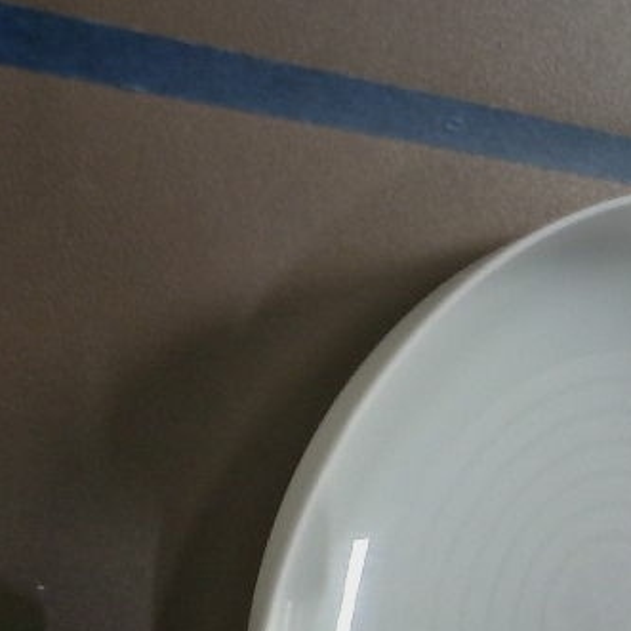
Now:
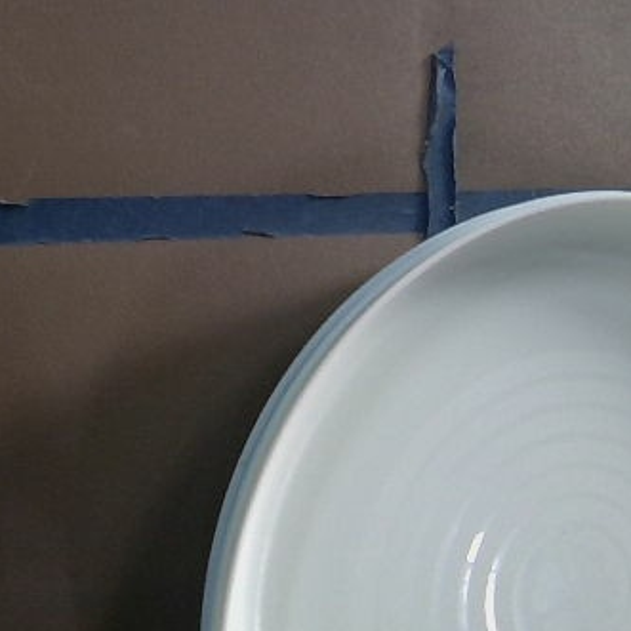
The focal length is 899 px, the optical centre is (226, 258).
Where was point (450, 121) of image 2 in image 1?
out of view
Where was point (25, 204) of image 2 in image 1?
out of view
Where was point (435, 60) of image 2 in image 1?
out of view
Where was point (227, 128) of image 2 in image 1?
out of view
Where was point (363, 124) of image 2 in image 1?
out of view
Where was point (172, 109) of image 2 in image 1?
out of view
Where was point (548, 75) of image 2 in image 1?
out of view
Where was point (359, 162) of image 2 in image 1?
out of view
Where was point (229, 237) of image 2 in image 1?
out of view
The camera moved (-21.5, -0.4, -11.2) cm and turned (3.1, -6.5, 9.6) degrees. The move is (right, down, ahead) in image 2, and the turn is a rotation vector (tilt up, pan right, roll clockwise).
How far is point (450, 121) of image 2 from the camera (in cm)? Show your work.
Match in image 1: out of view, so can't triangulate
Depth ≈ 22.0 cm
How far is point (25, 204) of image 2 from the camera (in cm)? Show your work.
Match in image 1: out of view, so can't triangulate
Depth ≈ 19.1 cm
